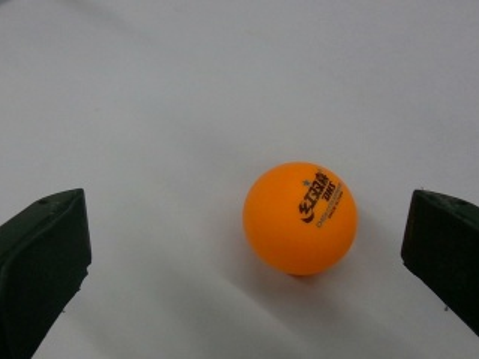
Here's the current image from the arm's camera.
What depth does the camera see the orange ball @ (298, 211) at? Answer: 98 millimeters
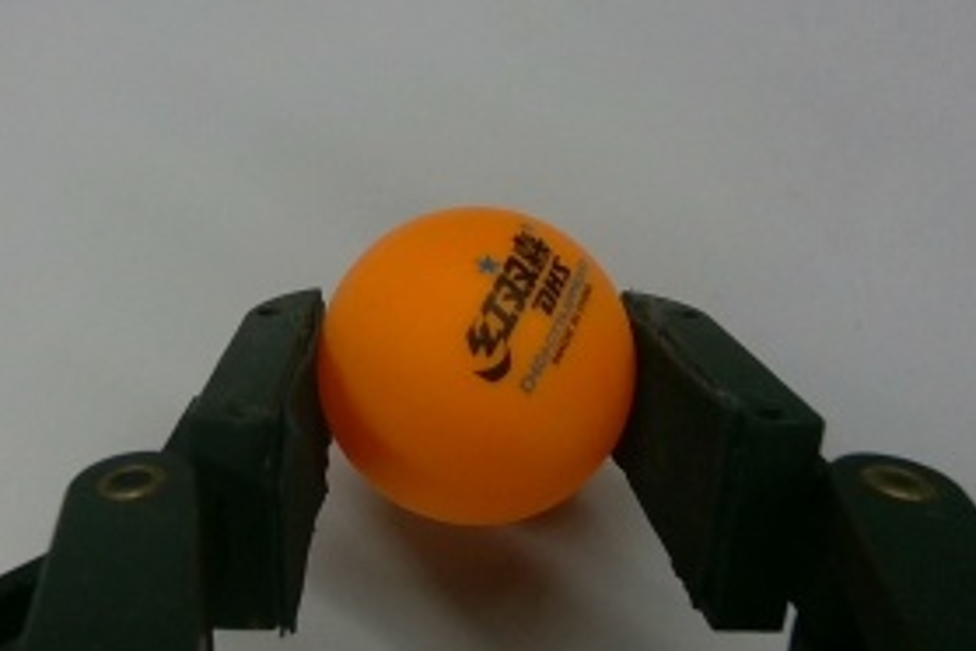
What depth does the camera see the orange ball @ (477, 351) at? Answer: 75 millimeters
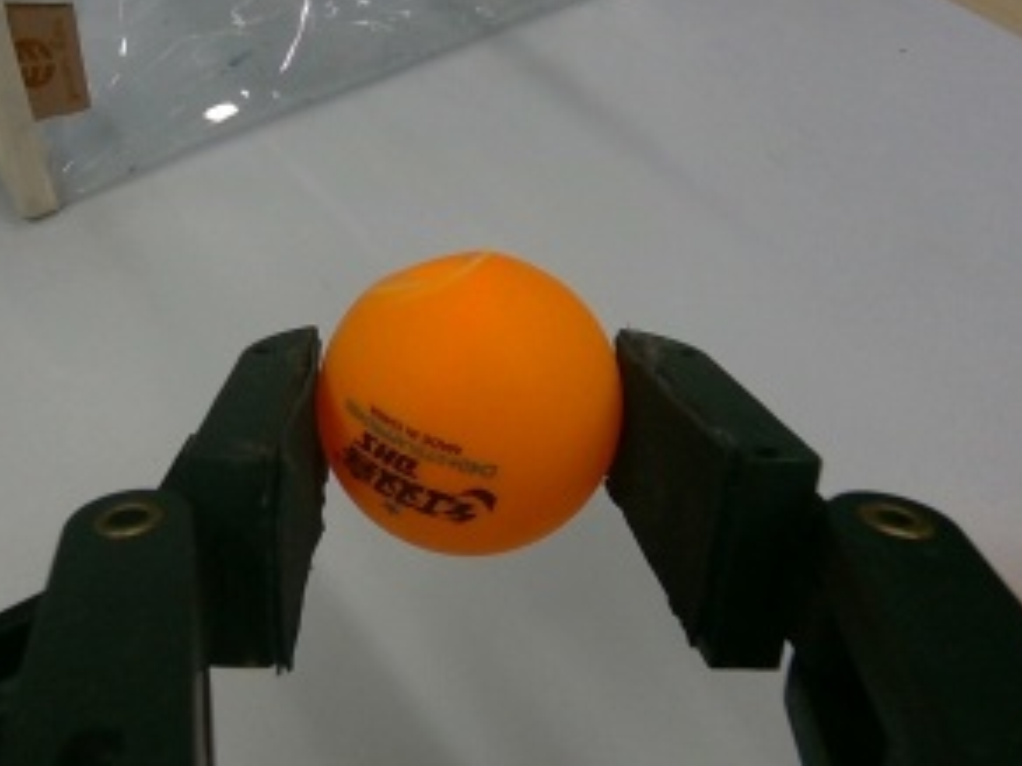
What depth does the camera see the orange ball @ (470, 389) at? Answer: 72 millimeters
